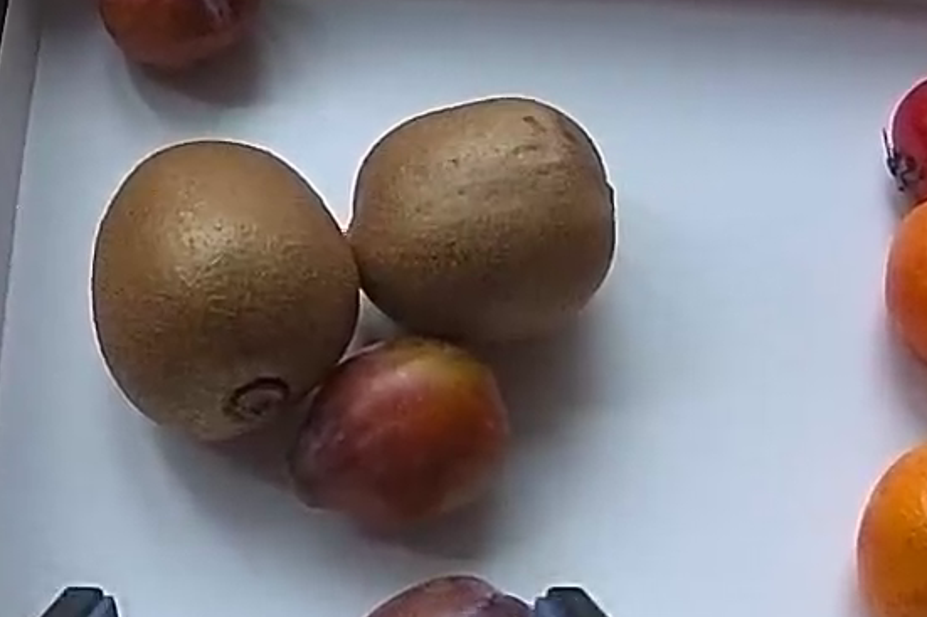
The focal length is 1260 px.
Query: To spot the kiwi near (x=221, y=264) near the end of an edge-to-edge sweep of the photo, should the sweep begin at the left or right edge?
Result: right
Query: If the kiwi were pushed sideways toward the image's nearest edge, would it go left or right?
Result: left
